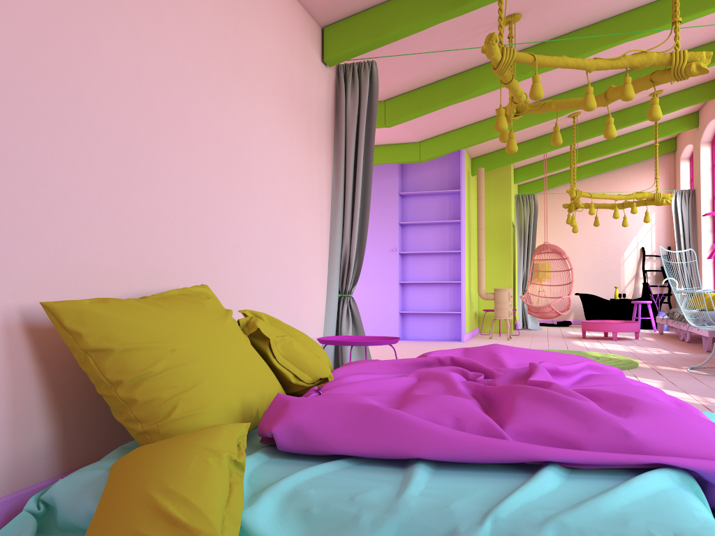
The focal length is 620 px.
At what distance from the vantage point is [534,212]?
41.6 feet

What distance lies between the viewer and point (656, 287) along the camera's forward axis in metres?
13.7

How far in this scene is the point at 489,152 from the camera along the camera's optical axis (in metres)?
10.6

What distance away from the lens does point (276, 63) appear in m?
4.19

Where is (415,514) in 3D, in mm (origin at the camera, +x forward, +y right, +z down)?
(1687, 159, 653)

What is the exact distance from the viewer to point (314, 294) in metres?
4.84

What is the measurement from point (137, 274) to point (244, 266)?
1.02 m

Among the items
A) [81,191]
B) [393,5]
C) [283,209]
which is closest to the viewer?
[81,191]

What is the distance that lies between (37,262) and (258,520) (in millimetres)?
1229

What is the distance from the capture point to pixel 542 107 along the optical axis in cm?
552

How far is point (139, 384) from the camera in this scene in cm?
207

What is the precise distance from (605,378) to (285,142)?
2.62m

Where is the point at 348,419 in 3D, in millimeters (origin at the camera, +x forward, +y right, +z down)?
(2047, -29, 478)

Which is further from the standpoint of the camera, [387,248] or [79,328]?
[387,248]

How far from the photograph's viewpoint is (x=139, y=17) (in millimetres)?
2770

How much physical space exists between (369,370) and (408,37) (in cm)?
369

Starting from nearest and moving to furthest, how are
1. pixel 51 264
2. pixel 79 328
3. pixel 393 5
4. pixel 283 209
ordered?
1. pixel 79 328
2. pixel 51 264
3. pixel 283 209
4. pixel 393 5

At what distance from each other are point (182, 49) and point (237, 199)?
89 centimetres

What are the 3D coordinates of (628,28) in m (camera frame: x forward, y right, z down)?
(6.24, 2.73, -2.48)

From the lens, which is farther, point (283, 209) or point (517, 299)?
point (517, 299)

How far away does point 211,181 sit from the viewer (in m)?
3.36

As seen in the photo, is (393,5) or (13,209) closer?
(13,209)

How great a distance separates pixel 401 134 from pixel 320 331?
170 inches
